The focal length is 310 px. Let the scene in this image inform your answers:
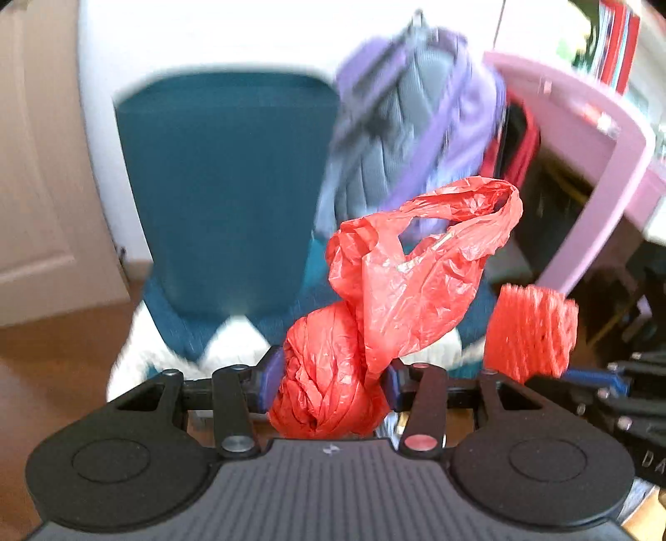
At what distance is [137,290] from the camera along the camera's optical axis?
0.872 metres

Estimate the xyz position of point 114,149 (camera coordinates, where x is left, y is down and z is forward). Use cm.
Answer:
(54.6, -32.2, 60.1)

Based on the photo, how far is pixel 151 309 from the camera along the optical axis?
0.380m

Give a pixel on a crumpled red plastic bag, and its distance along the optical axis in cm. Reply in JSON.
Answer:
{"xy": [408, 291], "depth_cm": 12.4}

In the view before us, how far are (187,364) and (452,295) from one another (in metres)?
0.371

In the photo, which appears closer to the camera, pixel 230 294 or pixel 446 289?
pixel 446 289

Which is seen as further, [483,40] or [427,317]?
[483,40]

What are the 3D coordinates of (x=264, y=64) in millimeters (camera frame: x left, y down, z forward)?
(143, -466, 560)

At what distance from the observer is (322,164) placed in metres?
0.294

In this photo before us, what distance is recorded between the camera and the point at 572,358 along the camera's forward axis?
914mm

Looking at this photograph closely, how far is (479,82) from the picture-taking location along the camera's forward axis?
0.364 metres

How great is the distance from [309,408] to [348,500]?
0.078 m

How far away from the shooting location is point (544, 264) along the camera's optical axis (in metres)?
0.773

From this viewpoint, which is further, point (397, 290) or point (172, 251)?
point (172, 251)

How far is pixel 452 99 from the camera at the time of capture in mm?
374

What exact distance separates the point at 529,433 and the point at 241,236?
0.988 ft

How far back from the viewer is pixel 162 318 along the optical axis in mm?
375

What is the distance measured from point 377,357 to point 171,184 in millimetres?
240
